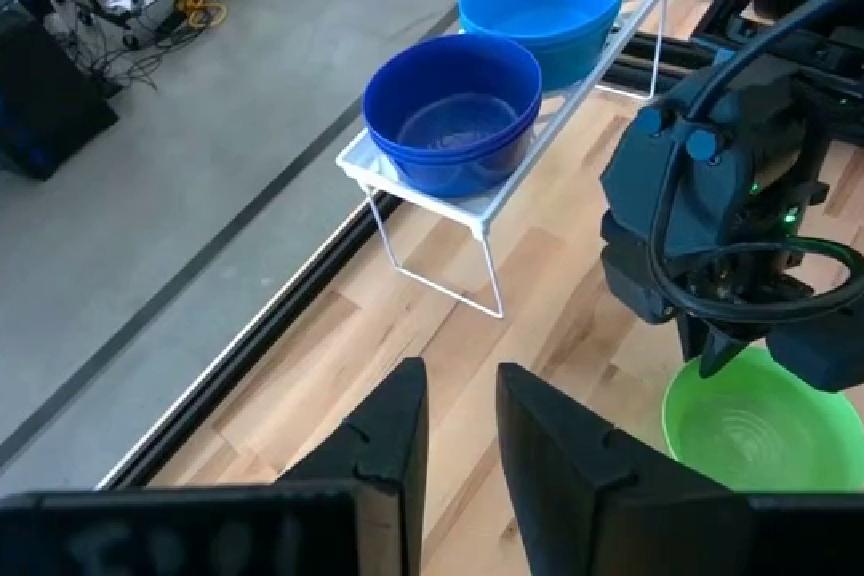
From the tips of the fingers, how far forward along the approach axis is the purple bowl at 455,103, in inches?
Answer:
The purple bowl at 455,103 is 12.9 inches ahead.
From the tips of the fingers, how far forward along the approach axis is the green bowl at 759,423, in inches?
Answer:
The green bowl at 759,423 is 8.9 inches ahead.
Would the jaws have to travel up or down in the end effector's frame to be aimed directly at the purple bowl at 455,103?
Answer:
Move up.
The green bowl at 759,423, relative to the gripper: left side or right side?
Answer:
Should be right.
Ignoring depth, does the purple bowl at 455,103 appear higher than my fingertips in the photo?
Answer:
Yes.
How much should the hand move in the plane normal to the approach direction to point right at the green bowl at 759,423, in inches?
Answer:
Move 9.4 inches to the right and 6.4 inches down.
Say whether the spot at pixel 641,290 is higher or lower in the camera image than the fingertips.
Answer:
In the camera image, the spot at pixel 641,290 appears higher than the fingertips.
